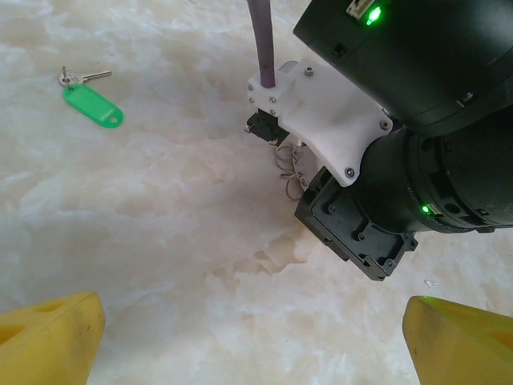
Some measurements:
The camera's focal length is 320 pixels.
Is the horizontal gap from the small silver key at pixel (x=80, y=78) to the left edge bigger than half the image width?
no
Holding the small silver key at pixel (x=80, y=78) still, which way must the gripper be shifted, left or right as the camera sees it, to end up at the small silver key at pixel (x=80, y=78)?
left
